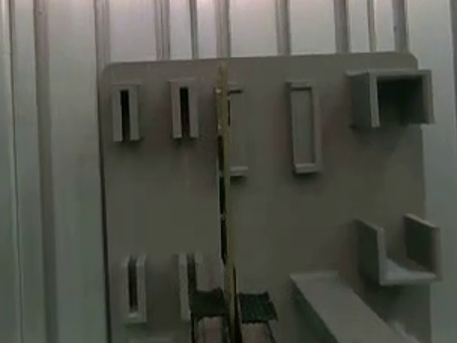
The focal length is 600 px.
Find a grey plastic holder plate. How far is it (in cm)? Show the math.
Location: (325, 157)
Endpoints: (106, 214), (423, 200)
Size in the image = √((423 - 106)² + (214 - 200)²) = 317 px
Real size ≈ 20.6 cm
Depth = focal length · real size / size in the image = 600 · 20.6 / 317 = 39.0 cm
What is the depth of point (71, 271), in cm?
38.6
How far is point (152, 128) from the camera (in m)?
0.383
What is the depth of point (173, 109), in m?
0.364
